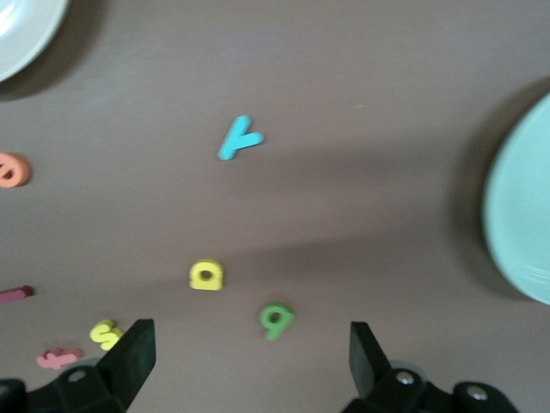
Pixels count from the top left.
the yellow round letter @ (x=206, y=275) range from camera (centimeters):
28.1
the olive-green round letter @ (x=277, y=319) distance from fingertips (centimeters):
13.5
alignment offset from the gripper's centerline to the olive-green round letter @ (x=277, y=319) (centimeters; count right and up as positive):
1.2, -5.3
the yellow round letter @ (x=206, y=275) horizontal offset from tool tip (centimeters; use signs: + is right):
-4.8
